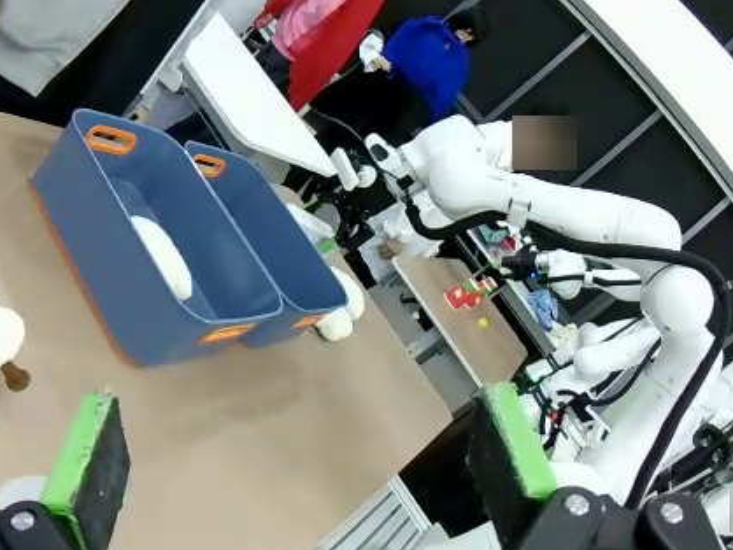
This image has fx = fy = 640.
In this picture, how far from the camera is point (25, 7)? 63.7 cm.
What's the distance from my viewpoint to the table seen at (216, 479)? 57.2 cm.
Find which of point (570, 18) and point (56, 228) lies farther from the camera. Point (570, 18).
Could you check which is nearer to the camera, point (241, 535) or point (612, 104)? Point (241, 535).
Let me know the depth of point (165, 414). 57.6 cm.
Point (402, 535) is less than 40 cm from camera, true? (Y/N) N.
